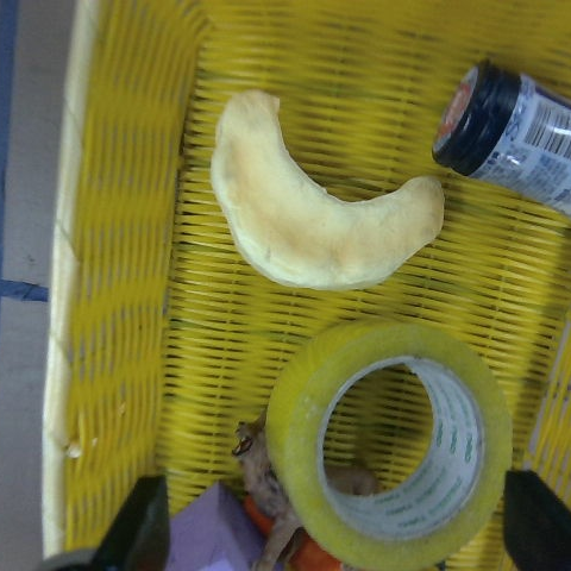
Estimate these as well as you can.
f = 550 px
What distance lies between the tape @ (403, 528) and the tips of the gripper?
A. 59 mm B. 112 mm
B
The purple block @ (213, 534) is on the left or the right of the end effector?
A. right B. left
B
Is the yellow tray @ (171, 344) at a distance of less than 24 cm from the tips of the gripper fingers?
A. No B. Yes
B
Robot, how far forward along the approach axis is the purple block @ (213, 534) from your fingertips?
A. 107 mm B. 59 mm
A
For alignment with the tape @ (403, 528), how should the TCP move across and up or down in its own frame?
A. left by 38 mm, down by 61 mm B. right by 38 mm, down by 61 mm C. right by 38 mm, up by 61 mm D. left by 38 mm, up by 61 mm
B
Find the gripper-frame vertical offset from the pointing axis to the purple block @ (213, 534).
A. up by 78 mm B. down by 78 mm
B
